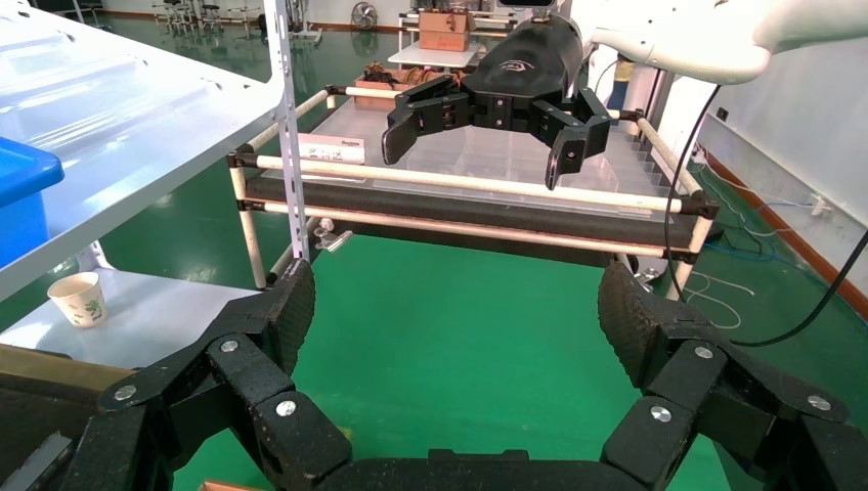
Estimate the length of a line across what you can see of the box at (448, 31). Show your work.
Physical span ≈ 33.3 cm
Endpoints: (419, 31), (468, 32)
Span in pixels = sqrt((468 - 419)^2 + (32 - 31)^2) = 49 px
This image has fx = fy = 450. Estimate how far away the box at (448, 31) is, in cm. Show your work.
Depth = focal length * physical span / span in pixels = 450 * 33.3 / 49 = 305.8 cm
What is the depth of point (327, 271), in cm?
75.6
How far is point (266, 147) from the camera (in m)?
1.198
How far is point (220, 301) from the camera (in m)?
0.845
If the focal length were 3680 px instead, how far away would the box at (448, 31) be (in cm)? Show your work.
Depth = focal length * physical span / span in pixels = 3680 * 33.3 / 49 = 2500.9 cm
